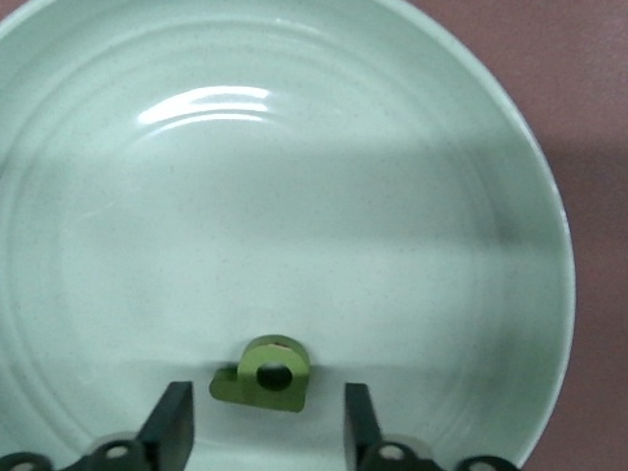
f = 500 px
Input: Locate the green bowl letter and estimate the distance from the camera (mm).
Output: not found
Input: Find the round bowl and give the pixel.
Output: x=229, y=233
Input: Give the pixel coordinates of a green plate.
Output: x=229, y=181
